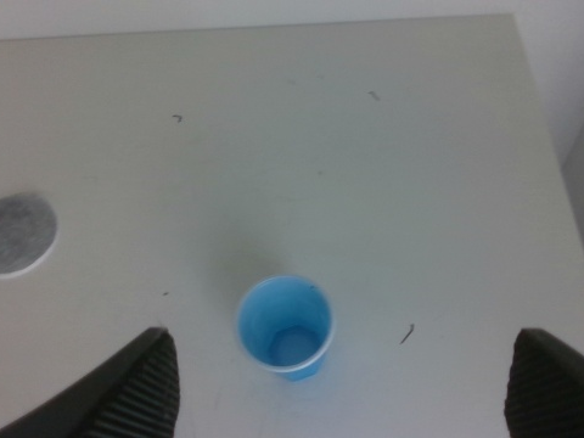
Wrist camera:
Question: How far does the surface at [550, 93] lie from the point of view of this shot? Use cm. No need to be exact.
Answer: It's about 77cm away.

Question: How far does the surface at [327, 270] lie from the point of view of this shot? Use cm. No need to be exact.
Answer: It's about 49cm away.

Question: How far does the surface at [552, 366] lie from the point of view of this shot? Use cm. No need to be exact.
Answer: It's about 10cm away.

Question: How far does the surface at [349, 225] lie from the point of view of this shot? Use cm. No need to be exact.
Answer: It's about 51cm away.

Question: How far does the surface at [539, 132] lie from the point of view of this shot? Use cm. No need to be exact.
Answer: It's about 54cm away.

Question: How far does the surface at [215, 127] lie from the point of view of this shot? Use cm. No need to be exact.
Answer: It's about 58cm away.

